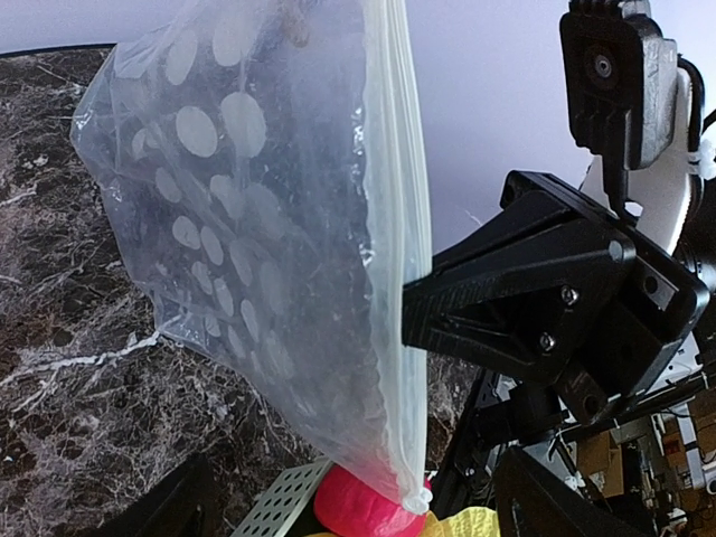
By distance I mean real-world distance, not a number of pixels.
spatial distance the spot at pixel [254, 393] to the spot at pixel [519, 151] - 52 centimetres
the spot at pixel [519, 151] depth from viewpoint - 56 centimetres
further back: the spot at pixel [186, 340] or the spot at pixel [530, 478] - the spot at pixel [186, 340]
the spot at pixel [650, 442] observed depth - 282 centimetres
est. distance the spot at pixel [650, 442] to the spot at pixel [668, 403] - 373 centimetres
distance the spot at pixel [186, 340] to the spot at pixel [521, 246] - 28 centimetres
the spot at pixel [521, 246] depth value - 12 centimetres
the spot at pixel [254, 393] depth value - 33 centimetres
